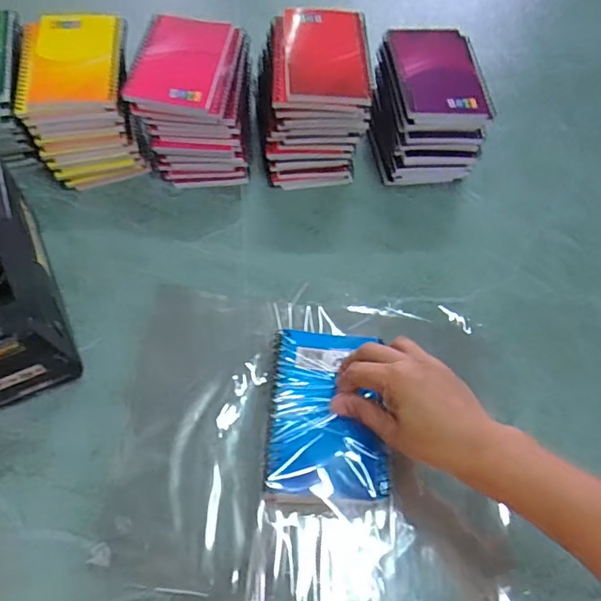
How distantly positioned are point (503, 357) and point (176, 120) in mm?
393

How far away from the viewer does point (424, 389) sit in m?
0.342

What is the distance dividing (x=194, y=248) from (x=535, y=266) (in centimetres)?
35.9

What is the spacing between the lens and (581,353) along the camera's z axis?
0.503 m

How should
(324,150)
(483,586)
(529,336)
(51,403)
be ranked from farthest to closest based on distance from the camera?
(324,150), (529,336), (51,403), (483,586)

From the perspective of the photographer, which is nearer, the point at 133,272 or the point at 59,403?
the point at 59,403

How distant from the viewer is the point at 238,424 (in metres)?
0.443

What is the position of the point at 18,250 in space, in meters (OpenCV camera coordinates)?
(-0.236, -0.042, 0.429)

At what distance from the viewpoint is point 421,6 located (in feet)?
2.621

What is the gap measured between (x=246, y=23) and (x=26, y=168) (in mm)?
369

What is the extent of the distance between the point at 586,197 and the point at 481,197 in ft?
0.422

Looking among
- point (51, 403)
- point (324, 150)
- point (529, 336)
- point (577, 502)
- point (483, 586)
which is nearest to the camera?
point (577, 502)

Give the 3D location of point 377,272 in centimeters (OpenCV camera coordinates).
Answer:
(8.0, -2.9, 53.4)

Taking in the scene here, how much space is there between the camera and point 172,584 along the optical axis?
39.0 centimetres

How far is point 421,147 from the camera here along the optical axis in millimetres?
539

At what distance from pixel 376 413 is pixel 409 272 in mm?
215

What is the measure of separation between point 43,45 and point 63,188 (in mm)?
144

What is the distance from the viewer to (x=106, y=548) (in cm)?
39.9

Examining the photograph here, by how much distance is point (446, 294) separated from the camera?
1.716 feet

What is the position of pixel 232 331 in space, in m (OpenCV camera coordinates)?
(-0.064, 0.029, 0.487)

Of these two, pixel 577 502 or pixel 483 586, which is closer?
pixel 577 502

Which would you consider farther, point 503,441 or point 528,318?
point 528,318

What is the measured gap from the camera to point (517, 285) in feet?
1.735
